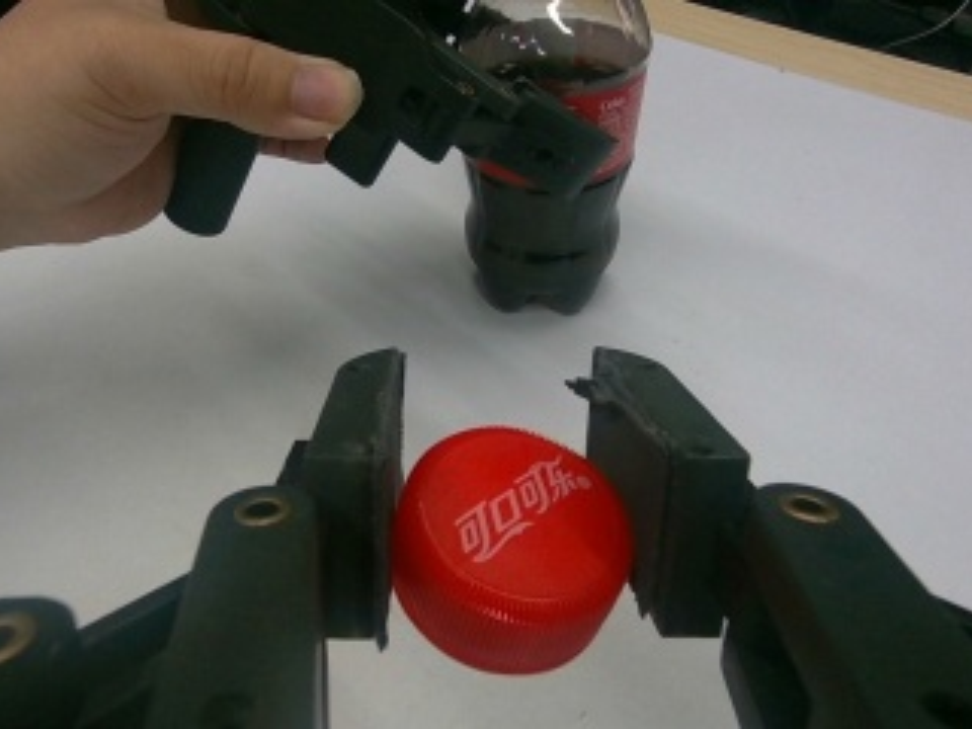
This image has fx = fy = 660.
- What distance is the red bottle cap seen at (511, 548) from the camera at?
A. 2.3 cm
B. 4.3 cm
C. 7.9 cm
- C. 7.9 cm
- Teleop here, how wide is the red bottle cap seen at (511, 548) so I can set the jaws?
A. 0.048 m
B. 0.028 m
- B. 0.028 m
